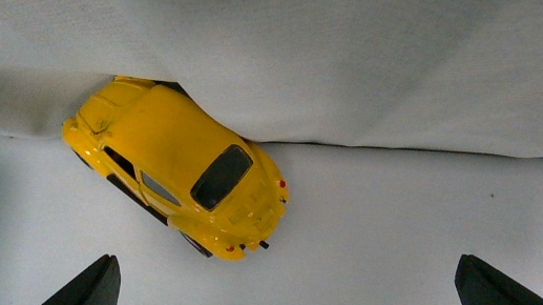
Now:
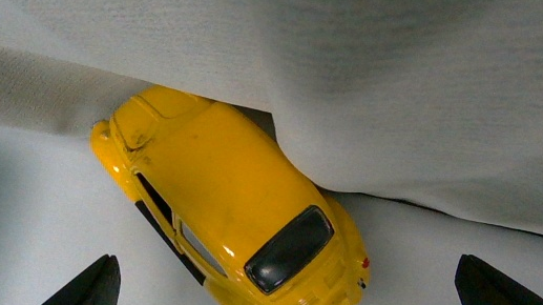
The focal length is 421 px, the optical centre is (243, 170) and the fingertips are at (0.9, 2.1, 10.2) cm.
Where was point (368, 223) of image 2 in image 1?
[286, 162]
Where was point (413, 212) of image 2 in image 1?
[319, 149]
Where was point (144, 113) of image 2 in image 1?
[102, 105]
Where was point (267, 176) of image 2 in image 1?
[197, 128]
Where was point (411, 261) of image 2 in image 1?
[320, 184]
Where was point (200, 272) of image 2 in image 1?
[163, 215]
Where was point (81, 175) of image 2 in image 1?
[60, 166]
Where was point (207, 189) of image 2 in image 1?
[156, 144]
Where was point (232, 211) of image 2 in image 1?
[175, 155]
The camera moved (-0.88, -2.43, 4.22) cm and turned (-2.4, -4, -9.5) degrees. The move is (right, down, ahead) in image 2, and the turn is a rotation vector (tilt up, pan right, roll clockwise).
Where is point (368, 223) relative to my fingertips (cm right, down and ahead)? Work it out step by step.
Match in image 1: (286, 162)
Lens distortion: small
With the camera's turn undone = (286, 162) rotated by (2.4, 4, 9.5) degrees = (318, 154)
Shift in y = 154 - 223 = -69 px
Pixels from centre = 154 - 170 = -16 px
Depth = (focal length * move down - pixels from centre * move ahead) / shift = (421 * (-2.43) - (-16) * 4.22) / (-69) = (-1023.03 - (-67.52)) / (-69) = -955.51 / (-69) = 13.8 cm
Right of the camera = (x - centre x) * depth / focal length = (368 - 243) * 13.8 / 421 = 4.1 cm
Down from the camera = (y - centre y) * depth / focal length = (223 - 170) * 13.8 / 421 = 1.7 cm
From the fingertips = (right, down, depth) - fingertips = (4.1, 1.7, 13.8) - (0.9, 2.1, 10.2) = (3.2, -0.4, 3.6) cm
Between the fingers? no
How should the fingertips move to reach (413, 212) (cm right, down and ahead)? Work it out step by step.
Match in image 1: (319, 149)
Lens distortion: small
With the camera's turn undone = (319, 149) rotated by (2.4, 4, 9.5) degrees = (354, 146)
Shift in y = 146 - 212 = -66 px
Pixels from centre = 146 - 170 = -24 px
Depth = (focal length * move down - pixels from centre * move ahead) / shift = (421 * (-2.43) - (-24) * 4.22) / (-66) = (-1023.03 - (-101.28)) / (-66) = -921.75 / (-66) = 14.0 cm
Right of the camera = (x - centre x) * depth / focal length = (413 - 243) * 14.0 / 421 = 5.7 cm
Down from the camera = (y - centre y) * depth / focal length = (212 - 170) * 14.0 / 421 = 1.4 cm
From the fingertips = (right, down, depth) - fingertips = (5.7, 1.4, 14.0) - (0.9, 2.1, 10.2) = (4.8, -0.7, 3.8) cm
Between the fingers? no
